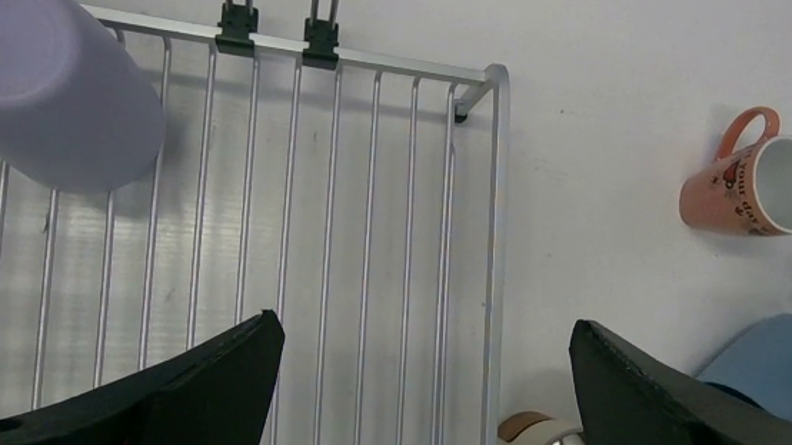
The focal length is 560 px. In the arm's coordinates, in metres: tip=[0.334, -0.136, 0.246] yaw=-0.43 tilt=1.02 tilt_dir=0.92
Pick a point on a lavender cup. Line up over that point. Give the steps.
Lavender cup: pixel (63, 79)
Going straight down, the gripper lands at: (325, 322)
Offset right in the picture: about -0.114 m
Offset up in the picture: about 0.088 m
Picture right, in the arm's axes = (cos(yaw), sin(yaw)) = (cos(-0.43), sin(-0.43)) = (0.909, -0.417)
Picture up, in the arm's axes = (-sin(yaw), cos(yaw)) = (0.417, 0.909)
Move = offset right * picture right + offset up * picture up = -0.114 * (0.909, -0.417) + 0.088 * (0.417, 0.909) = (-0.067, 0.128) m
New position = tip + move = (0.334, -0.136) + (-0.067, 0.128) = (0.267, -0.008) m
Length of the move = sqrt((-0.067)^2 + 0.128^2) = 0.144 m
Already lined up (within 0.02 m)? 0.144 >= 0.02, so no
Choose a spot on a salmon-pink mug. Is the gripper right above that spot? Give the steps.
Salmon-pink mug: pixel (749, 188)
Going straight down, the gripper lands at: (325, 322)
Offset right in the picture: about 0.268 m
Offset up in the picture: about 0.092 m
Picture right, in the arm's axes = (cos(yaw), sin(yaw)) = (cos(-0.43), sin(-0.43)) = (0.909, -0.417)
Picture up, in the arm's axes = (-sin(yaw), cos(yaw)) = (0.417, 0.909)
Move = offset right * picture right + offset up * picture up = 0.268 * (0.909, -0.417) + 0.092 * (0.417, 0.909) = (0.282, -0.028) m
New position = tip + move = (0.334, -0.136) + (0.282, -0.028) = (0.616, -0.164) m
Length of the move = sqrt(0.282^2 + (-0.028)^2) = 0.283 m
Lined up (within 0.02 m)? 0.283 >= 0.02, so no
